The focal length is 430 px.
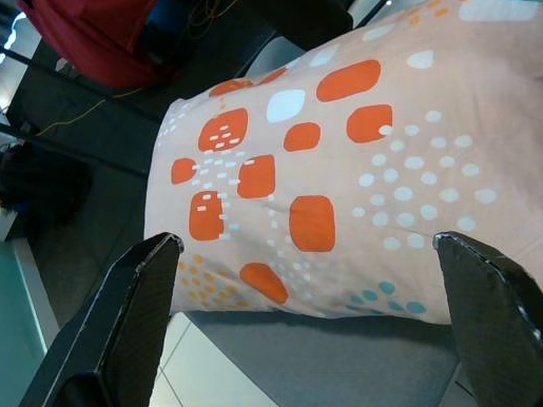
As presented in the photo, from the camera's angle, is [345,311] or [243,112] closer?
[345,311]

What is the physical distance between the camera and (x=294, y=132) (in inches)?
20.76

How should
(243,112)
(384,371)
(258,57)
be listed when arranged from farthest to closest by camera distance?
1. (258,57)
2. (243,112)
3. (384,371)

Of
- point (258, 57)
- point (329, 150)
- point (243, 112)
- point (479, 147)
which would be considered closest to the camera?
point (479, 147)

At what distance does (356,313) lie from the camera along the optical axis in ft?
1.614

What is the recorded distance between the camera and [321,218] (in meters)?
0.473

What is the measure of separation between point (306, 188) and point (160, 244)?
394 mm

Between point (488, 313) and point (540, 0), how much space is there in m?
0.499

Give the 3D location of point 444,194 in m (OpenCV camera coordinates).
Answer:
(0.158, -0.008, 0.396)

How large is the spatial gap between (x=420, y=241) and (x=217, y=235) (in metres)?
0.269

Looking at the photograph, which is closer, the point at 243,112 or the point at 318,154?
the point at 318,154

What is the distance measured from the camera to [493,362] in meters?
0.083

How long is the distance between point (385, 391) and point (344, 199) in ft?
0.868

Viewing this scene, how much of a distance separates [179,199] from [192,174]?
0.043 meters

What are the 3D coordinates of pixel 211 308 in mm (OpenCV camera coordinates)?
(-90, 158, 660)

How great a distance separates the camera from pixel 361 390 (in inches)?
22.21

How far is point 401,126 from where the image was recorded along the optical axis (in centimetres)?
44.0

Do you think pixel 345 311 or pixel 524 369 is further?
pixel 345 311

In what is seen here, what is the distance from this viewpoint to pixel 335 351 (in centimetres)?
59.3

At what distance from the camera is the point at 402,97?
0.452 metres

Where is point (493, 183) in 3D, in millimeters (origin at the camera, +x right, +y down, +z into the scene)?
(194, -17, 376)

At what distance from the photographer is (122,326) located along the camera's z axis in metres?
0.075

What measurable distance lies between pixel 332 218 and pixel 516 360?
389mm
